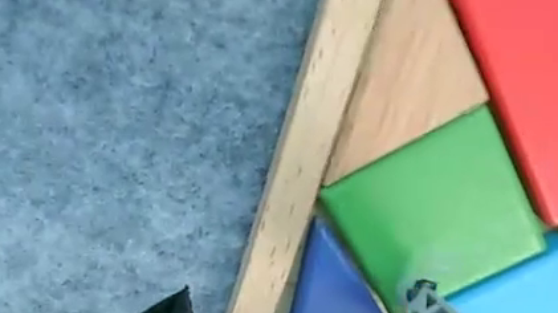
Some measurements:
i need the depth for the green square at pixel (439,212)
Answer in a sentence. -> It's 4.7 in away.
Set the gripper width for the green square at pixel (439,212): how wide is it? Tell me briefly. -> 1.4 in
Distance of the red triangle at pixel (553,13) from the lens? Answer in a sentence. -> I'd estimate 4.1 in.
